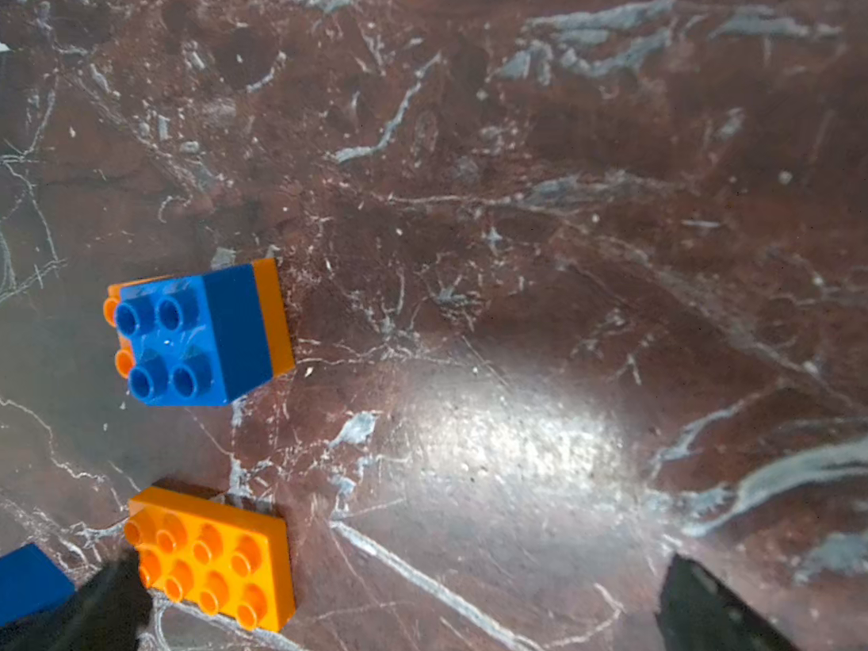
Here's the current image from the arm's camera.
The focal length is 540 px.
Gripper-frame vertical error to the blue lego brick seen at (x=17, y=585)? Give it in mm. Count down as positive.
52

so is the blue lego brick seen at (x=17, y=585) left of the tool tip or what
Yes

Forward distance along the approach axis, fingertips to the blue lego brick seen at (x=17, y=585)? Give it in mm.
36

